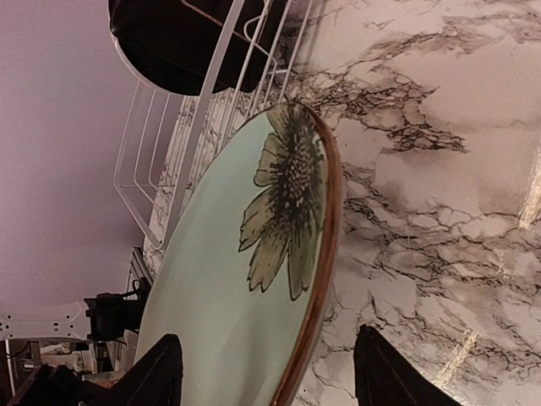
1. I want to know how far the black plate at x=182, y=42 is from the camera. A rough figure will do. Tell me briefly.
Depth: 23 cm.
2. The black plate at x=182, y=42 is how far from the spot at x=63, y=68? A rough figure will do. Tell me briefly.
44 cm
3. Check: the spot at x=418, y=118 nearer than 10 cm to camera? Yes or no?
no
